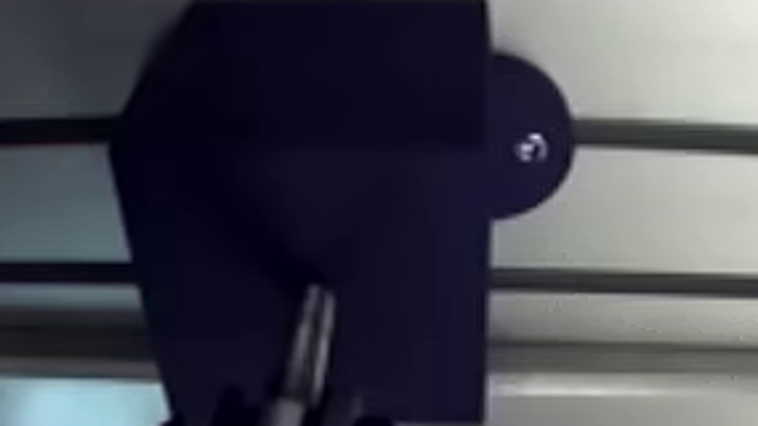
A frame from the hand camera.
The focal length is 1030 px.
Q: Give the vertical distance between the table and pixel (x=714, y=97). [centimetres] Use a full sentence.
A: Relative to the table, the height of pixel (x=714, y=97) is 0.0 cm.
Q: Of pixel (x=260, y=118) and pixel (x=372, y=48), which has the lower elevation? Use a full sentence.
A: The one that's lower is pixel (x=372, y=48).
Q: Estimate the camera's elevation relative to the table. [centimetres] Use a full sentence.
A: The camera is 23.5 cm above the table.
